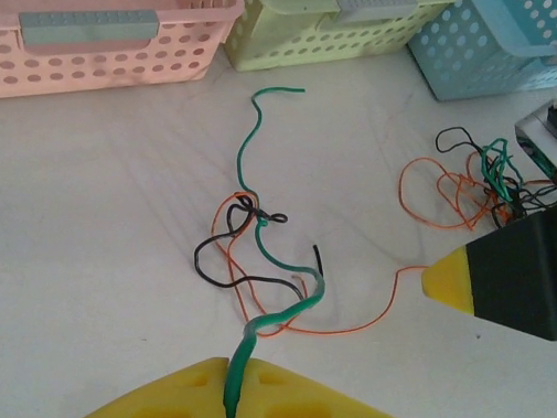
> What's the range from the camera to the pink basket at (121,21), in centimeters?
25.7 cm
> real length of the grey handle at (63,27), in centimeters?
7.9 cm
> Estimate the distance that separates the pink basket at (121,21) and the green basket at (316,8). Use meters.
0.144 m
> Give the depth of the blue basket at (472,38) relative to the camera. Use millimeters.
379 mm
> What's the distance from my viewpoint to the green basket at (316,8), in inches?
12.3 in
